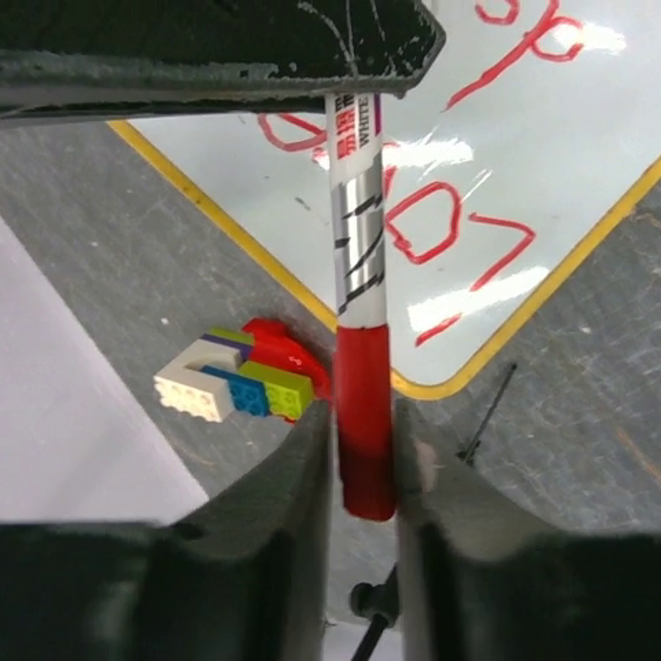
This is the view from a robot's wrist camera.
What size is the marker near (362, 389) along its longest edge?
0.081 meters
how far is the marker near (362, 389) from the whiteboard near (573, 90) in real life
0.172 meters
What's nearer the camera in this picture, the whiteboard near (573, 90) or the marker near (362, 389)?
The marker
